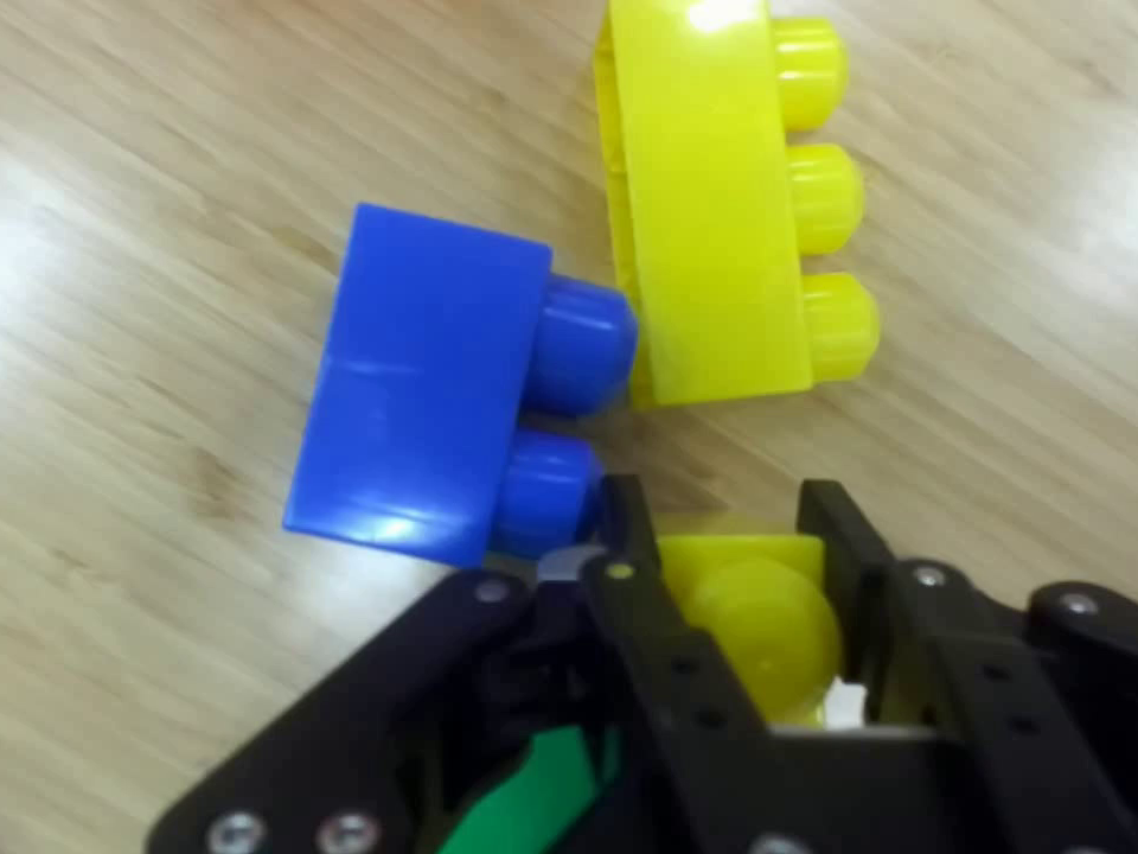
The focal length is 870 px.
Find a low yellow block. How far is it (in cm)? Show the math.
Pixel: (714, 214)
Edge pixels: (608, 207), (860, 179)
Apparent size = sqrt((860 - 608)^2 + (207 - 179)^2) = 254 px
Real size: about 6.0 cm
Depth = focal length * real size / apparent size = 870 * 6.0 / 254 = 20.6 cm
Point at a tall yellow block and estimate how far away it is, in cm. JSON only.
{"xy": [766, 635], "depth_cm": 13.8}
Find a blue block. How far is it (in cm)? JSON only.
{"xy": [416, 392], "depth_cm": 16.4}
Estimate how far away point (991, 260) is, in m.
0.234
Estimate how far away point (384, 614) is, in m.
0.219
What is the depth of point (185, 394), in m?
0.216
